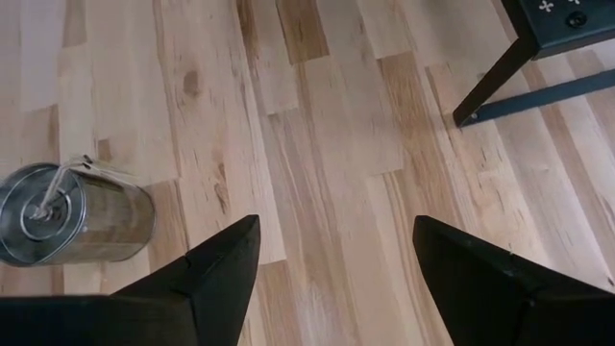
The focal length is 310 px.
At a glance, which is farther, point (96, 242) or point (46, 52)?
point (46, 52)

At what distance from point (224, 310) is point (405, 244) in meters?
0.239

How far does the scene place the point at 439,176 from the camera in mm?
294

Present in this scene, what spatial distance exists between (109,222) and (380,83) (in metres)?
0.277

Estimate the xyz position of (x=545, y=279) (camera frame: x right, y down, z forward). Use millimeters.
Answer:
(47, 21, 62)

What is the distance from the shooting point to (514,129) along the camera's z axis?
29.6cm

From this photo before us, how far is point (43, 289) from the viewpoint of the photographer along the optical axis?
1.003ft

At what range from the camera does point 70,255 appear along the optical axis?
0.753ft

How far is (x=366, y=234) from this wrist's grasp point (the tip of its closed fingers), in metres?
0.189

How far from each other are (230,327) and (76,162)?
0.232 meters

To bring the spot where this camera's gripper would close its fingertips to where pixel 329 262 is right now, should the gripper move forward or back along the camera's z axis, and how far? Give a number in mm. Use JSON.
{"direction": "forward", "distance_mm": 179}

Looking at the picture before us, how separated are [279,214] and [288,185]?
0.029 metres

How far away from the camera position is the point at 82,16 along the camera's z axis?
1.227 ft

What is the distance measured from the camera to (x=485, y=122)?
30.0cm

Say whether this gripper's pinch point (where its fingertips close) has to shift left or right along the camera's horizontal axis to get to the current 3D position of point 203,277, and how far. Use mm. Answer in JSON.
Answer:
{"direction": "left", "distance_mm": 33}

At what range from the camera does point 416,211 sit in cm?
29.0

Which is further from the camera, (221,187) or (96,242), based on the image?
(221,187)

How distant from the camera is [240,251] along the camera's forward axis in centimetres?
8.3

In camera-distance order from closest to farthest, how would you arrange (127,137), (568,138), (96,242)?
(96,242)
(568,138)
(127,137)

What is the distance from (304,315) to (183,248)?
0.133 metres

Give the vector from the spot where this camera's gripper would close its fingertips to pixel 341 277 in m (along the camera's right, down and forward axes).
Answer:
(0.015, 0.076, 0.176)

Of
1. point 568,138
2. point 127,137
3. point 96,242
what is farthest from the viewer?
point 127,137

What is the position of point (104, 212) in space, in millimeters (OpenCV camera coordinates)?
(-165, 31, 244)

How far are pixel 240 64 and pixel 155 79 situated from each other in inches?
3.88

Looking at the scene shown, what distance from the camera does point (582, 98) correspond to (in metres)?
0.296

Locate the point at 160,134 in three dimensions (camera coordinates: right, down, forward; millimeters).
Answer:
(-163, -42, 331)

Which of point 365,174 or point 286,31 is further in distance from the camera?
point 286,31
